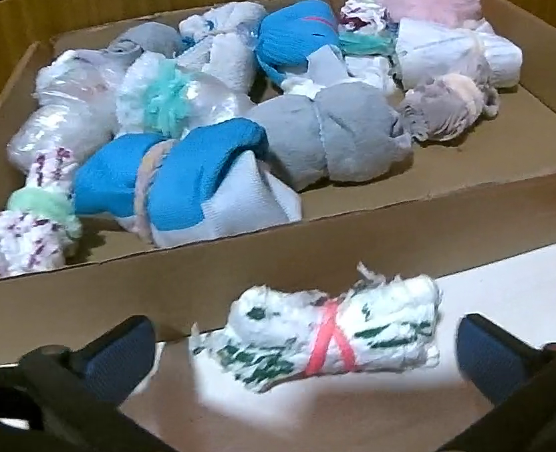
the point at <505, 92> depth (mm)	274
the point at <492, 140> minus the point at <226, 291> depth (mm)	84
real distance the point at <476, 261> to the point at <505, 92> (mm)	147
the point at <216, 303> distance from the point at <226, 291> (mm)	7
